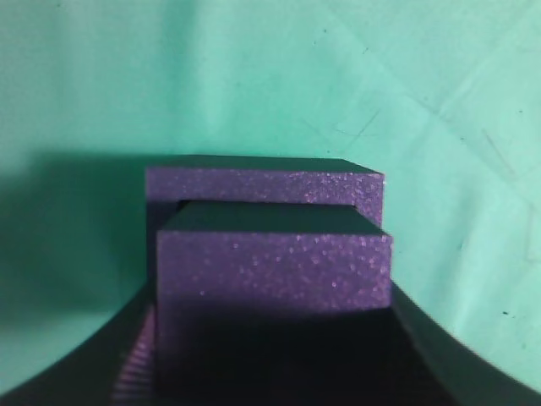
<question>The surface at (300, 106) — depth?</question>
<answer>Roughly 222 mm.</answer>
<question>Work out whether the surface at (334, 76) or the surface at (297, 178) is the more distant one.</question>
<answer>The surface at (334, 76).</answer>
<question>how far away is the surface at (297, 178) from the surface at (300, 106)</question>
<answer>Somewhere around 102 mm.</answer>
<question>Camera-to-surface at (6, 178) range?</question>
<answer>Its depth is about 227 mm.</answer>
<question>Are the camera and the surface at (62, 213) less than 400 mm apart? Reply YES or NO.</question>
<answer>YES</answer>
